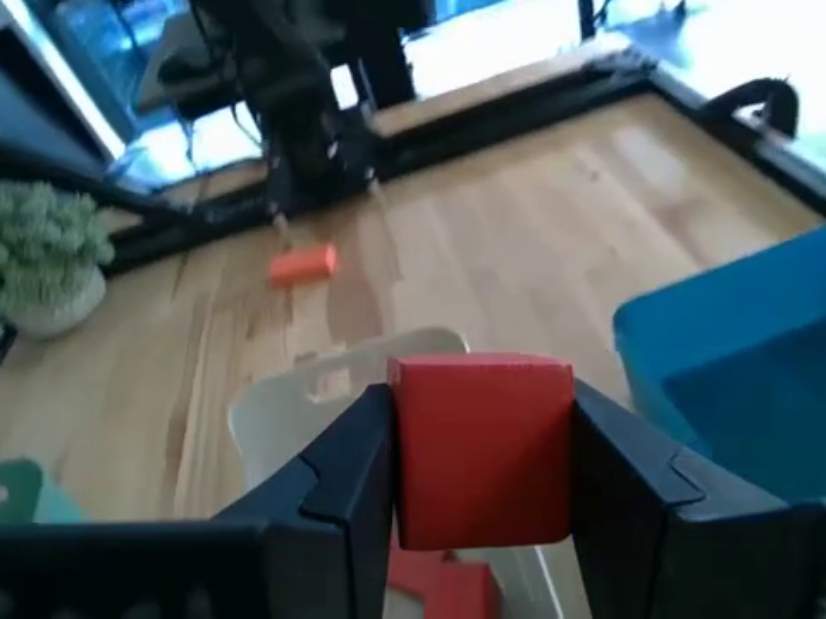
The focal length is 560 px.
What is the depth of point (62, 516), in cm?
31.4
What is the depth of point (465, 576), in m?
0.272
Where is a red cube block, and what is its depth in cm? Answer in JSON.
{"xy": [482, 442], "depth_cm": 8.9}
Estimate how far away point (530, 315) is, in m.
0.410
